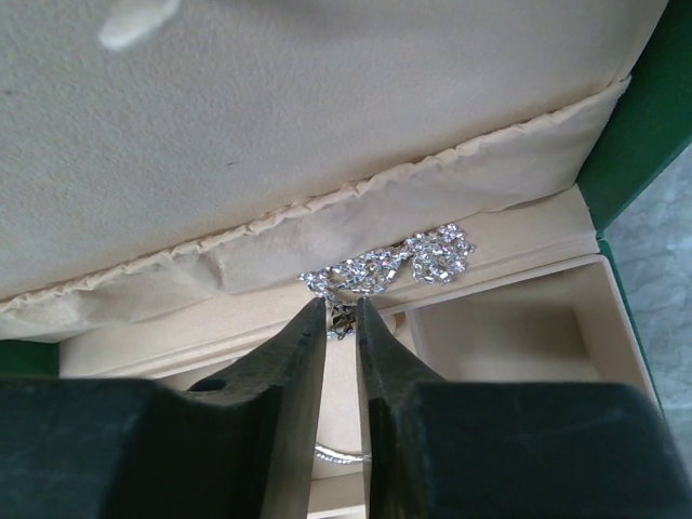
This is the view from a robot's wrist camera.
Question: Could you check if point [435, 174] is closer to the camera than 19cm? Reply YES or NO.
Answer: YES.

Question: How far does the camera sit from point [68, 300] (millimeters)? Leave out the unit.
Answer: 127

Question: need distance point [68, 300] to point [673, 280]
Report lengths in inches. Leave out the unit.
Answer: 9.4

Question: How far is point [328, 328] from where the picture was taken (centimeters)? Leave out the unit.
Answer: 15.7

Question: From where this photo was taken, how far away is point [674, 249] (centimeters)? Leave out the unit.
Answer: 18.9

